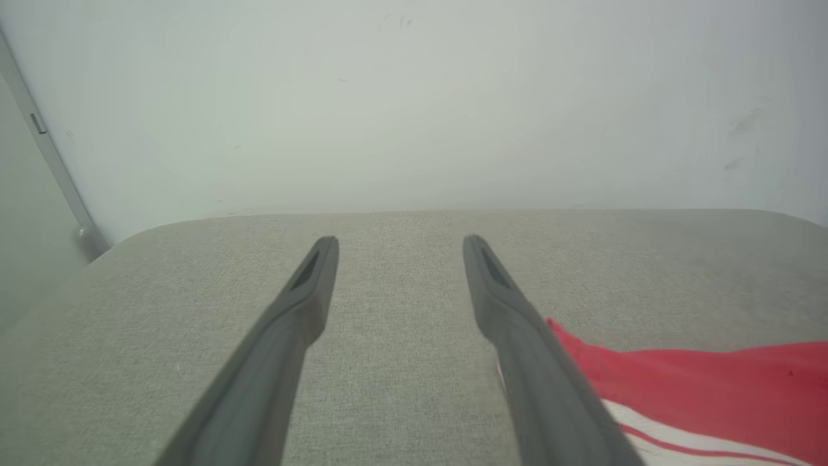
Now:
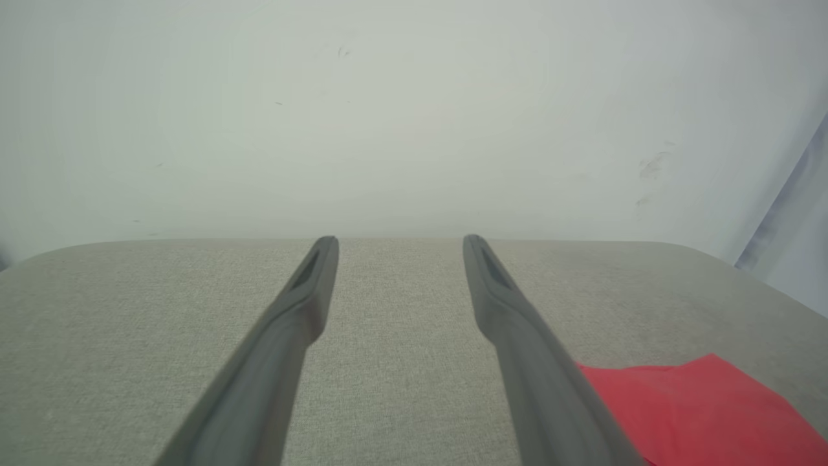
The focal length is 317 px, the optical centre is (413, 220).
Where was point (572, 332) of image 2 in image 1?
[667, 301]
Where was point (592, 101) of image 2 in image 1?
[675, 54]
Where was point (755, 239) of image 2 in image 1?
out of view
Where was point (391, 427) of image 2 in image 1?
[489, 384]
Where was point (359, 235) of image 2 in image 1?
[423, 209]
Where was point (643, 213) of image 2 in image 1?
[732, 179]
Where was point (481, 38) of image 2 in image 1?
out of view
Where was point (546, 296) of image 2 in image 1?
[634, 264]
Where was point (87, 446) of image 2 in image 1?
hidden
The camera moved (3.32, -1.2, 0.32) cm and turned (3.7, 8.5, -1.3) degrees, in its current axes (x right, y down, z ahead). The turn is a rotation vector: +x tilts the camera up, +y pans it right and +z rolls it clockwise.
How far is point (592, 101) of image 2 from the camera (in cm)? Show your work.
In image 1: (675, 54)
Lens distortion: too large to triangulate
Depth ≈ 65.6 cm
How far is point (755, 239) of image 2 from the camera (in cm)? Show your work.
In image 1: out of view, so can't triangulate
Depth ≈ 96.1 cm
